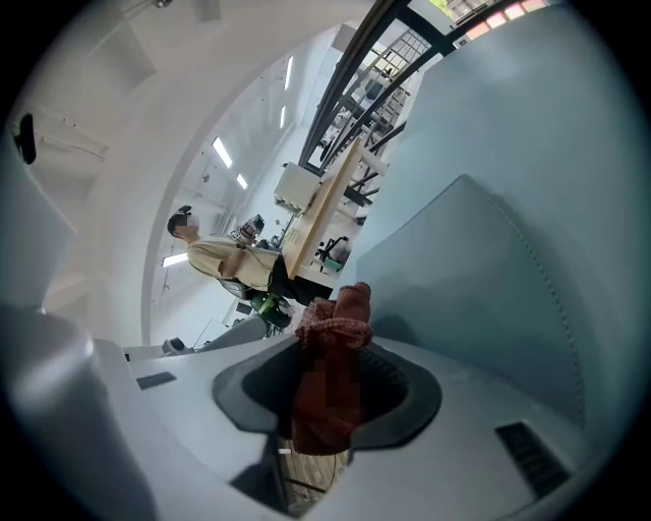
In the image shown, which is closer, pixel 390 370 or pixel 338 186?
pixel 390 370

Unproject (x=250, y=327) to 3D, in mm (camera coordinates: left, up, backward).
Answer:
(78, -68, -139)

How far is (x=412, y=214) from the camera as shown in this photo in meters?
0.154

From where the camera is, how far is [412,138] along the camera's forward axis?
0.678ft

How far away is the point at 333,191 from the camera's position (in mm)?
701

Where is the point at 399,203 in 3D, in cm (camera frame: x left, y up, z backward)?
(-9.3, 7.4, -18.4)

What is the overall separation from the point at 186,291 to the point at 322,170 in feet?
17.954

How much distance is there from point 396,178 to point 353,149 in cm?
66.1

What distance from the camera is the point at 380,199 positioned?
231 mm

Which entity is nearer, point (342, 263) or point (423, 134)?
point (423, 134)

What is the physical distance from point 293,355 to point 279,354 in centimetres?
1.5

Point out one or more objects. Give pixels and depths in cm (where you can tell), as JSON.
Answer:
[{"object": "cloth", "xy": [332, 341], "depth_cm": 8.3}, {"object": "notebook cover", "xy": [478, 275]}]

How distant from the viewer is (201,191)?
3.449 metres

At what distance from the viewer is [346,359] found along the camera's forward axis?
0.262 ft

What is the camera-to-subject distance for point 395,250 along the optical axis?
14.2 cm

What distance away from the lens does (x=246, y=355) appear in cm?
6.1

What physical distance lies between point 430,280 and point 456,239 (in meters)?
0.034

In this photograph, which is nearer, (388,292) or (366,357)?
(366,357)
